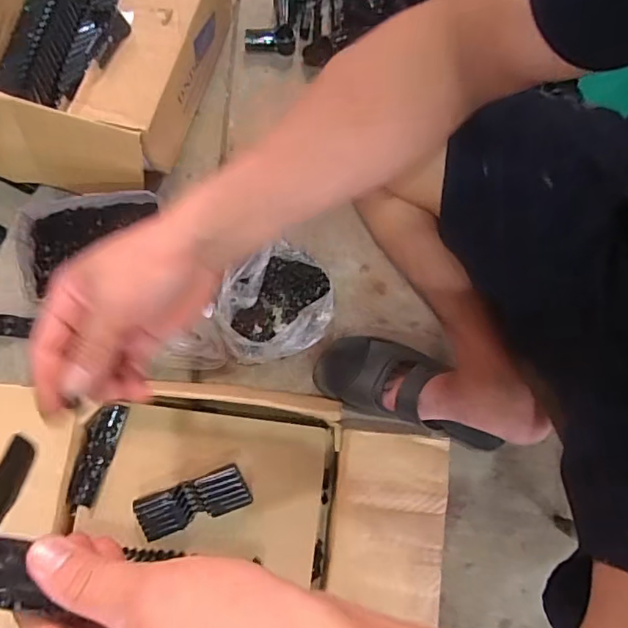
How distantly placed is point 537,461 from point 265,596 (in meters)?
0.640

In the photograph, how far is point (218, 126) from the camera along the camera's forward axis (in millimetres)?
827

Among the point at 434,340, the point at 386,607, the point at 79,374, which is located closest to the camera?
the point at 79,374

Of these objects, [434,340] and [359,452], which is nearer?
[359,452]

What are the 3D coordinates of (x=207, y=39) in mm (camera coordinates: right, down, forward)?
(-153, -393, 767)

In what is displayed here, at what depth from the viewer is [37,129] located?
2.350 ft

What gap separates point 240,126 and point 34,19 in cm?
32.7

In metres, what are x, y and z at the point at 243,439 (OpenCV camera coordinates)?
(-0.089, 0.160, 0.678)

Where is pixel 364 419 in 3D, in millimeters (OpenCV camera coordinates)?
(72, 148, 753)

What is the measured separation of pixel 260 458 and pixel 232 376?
0.135 metres

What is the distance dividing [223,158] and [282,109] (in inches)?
4.82

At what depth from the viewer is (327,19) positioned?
0.853m

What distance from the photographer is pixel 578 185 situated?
483 mm

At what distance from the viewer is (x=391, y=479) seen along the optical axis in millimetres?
618

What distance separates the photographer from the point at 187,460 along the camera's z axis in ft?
2.202

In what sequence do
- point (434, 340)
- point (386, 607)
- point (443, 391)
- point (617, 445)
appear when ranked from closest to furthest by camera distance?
point (617, 445)
point (386, 607)
point (443, 391)
point (434, 340)

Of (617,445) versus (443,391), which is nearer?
(617,445)

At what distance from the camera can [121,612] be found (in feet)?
0.740

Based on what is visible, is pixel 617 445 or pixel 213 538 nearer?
pixel 617 445

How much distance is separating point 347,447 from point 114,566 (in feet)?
1.310

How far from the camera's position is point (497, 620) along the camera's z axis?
72.4cm

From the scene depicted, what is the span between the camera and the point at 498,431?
0.659 metres

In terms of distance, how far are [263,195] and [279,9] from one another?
2.066 ft
